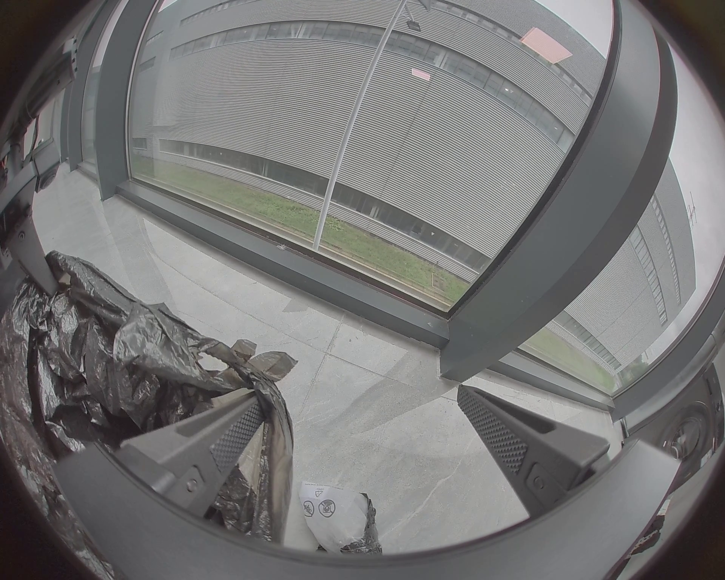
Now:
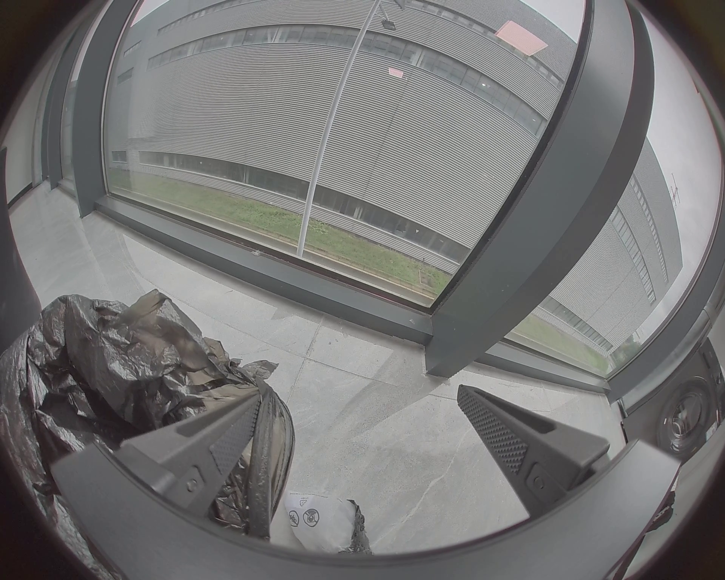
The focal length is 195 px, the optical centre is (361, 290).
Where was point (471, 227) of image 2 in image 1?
[491, 235]
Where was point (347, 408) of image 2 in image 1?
[364, 404]
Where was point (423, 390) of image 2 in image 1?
[436, 392]
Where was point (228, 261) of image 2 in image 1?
[254, 253]
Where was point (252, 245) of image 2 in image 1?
[274, 237]
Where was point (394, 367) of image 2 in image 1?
[410, 368]
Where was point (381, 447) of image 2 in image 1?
[394, 444]
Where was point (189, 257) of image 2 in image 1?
[213, 246]
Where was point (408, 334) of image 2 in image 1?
[425, 337]
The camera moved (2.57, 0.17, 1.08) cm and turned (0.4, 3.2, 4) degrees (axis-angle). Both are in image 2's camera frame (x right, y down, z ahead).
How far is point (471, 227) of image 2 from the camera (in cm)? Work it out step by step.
In image 1: (491, 235)
Lens distortion: too large to triangulate
Depth by eye ≈ 36.2 cm
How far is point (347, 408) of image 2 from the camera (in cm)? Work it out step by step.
In image 1: (364, 404)
Lens distortion: too large to triangulate
Depth by eye ≈ 30.2 cm
